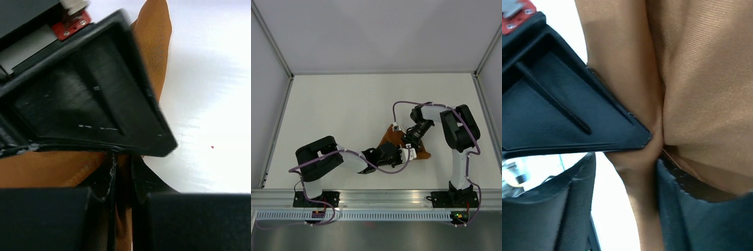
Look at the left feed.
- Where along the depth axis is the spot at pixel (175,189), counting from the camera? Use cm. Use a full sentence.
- The spot at pixel (175,189) sits 15 cm from the camera.
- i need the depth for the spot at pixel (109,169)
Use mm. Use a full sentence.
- From the lens, the spot at pixel (109,169) is about 106 mm away.
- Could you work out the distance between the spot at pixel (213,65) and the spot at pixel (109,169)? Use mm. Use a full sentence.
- The direct distance between the spot at pixel (213,65) and the spot at pixel (109,169) works out to 121 mm.
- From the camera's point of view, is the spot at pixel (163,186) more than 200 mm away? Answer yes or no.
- no
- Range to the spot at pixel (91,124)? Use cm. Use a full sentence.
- The spot at pixel (91,124) is at a depth of 10 cm.
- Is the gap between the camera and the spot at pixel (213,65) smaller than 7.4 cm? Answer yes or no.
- no
